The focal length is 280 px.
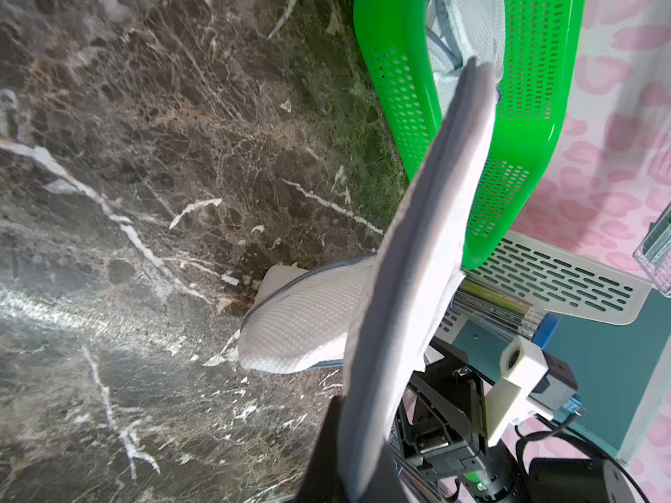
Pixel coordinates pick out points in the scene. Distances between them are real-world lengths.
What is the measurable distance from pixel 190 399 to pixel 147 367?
62 millimetres

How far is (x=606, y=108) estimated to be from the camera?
0.37m

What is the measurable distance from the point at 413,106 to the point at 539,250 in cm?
41.1

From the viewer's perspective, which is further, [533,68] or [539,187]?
[539,187]

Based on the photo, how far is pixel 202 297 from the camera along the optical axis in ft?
0.83

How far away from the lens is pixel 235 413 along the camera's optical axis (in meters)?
0.33

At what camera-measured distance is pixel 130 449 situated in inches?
10.51

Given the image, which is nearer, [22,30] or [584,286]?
[22,30]

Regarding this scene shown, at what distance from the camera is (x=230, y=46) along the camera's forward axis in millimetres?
199

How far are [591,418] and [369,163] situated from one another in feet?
1.37

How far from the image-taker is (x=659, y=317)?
372 millimetres

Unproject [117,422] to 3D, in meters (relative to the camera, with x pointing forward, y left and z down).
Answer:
(0.249, 0.184, 0.136)

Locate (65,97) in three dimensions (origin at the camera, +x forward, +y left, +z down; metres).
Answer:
(0.161, 0.146, -0.079)

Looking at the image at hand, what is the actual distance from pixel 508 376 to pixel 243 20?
1.088 ft

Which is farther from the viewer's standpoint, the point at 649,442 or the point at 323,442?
the point at 649,442

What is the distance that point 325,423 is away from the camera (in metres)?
0.08

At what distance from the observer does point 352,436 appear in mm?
64

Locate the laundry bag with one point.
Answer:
[420,243]
